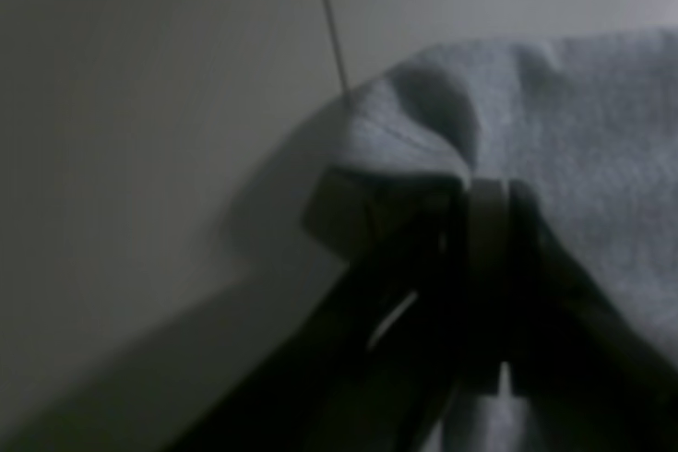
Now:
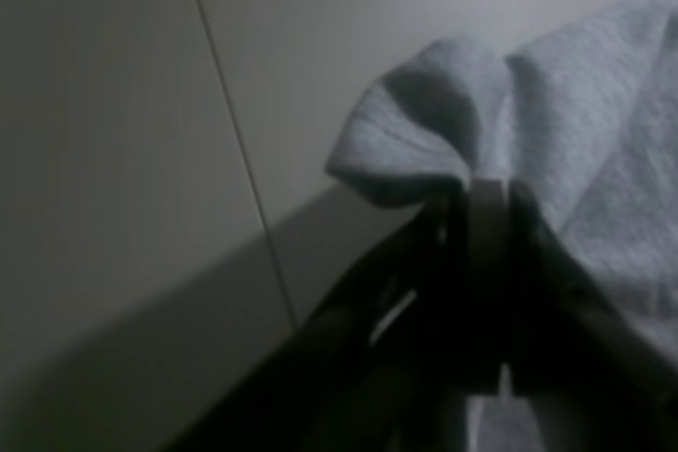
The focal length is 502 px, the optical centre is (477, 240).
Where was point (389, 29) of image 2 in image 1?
[548, 18]
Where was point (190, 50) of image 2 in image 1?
[265, 13]
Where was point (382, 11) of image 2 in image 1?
out of view
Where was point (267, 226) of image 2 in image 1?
hidden
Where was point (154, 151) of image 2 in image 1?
[207, 169]
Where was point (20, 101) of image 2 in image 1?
out of view
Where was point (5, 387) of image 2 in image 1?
out of view
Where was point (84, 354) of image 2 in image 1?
out of view
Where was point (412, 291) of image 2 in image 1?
on the gripper
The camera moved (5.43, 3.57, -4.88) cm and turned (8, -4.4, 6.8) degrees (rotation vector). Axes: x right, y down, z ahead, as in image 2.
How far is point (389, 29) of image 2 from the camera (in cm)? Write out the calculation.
Same point in image 1: (548, 18)
Lens distortion: small
With the camera's turn undone = (548, 18) rotated by (-8, 4.4, -6.8) degrees = (561, 87)
Shift in x = 561 − 389 = 172 px
Pixels from centre = 561 − 477 = 84 px
Depth = (focal length × move right − pixels from centre × move ahead) ÷ shift = (502 × 5.43 − 84 × (-4.88)) ÷ 172 = (2725.86 − (-409.92)) ÷ 172 = 3135.78 ÷ 172 = 18.2 cm
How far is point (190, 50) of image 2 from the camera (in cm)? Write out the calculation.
Same point in image 1: (265, 13)
Lens distortion: small
With the camera's turn undone = (265, 13) rotated by (-8, 4.4, -6.8) degrees = (298, 120)
Shift in x = 298 − 190 = 108 px
Pixels from centre = 298 − 477 = -179 px
Depth = (focal length × move right − pixels from centre × move ahead) ÷ shift = (502 × 5.43 − (-179) × (-4.88)) ÷ 108 = (2725.86 − 873.52) ÷ 108 = 1852.34 ÷ 108 = 17.2 cm
